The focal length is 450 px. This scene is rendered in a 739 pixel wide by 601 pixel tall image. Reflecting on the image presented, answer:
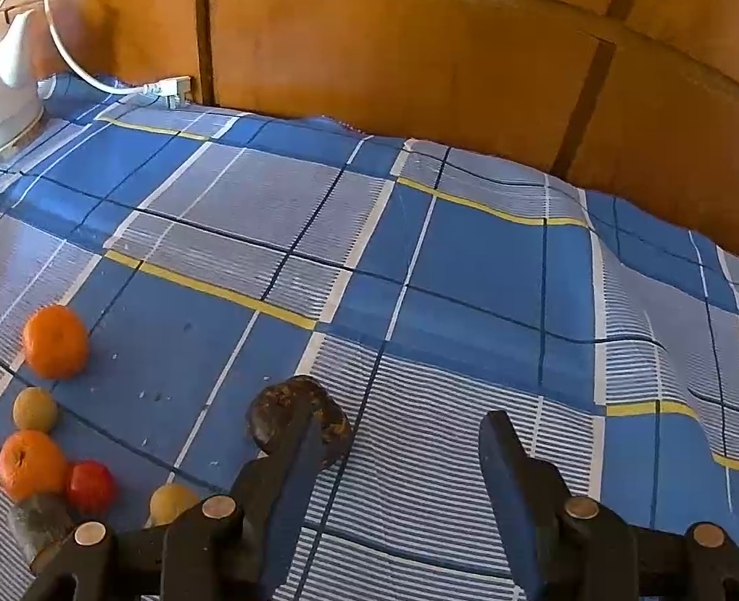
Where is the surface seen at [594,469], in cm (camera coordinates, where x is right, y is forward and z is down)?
(12.2, 20.9, 9.3)

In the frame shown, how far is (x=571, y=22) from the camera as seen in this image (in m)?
0.293

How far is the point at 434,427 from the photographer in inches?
8.73

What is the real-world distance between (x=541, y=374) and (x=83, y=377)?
0.268 metres

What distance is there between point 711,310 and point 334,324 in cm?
31.3

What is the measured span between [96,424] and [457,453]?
0.626ft

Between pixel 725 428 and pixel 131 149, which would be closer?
pixel 725 428

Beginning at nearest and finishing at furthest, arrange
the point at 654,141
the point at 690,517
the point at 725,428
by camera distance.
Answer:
the point at 690,517, the point at 725,428, the point at 654,141

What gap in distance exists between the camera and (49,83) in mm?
451

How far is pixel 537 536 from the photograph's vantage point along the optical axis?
0.068 m

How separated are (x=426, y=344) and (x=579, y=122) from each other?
0.270m

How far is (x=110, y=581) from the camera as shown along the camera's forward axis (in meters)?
0.055

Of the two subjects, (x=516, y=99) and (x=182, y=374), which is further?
(x=516, y=99)

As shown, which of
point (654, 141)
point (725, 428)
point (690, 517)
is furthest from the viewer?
point (654, 141)

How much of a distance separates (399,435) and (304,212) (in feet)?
0.579

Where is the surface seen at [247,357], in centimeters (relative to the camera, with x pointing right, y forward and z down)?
(-6.7, 23.8, 3.1)

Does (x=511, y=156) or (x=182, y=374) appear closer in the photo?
(x=182, y=374)

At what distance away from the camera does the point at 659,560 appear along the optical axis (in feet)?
0.189

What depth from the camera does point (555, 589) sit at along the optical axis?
0.058m

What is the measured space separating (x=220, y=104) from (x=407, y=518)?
448mm

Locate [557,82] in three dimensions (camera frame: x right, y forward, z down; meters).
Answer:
(0.164, 0.337, -0.195)

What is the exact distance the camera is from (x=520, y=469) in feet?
0.288

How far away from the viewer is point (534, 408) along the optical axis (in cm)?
23.2
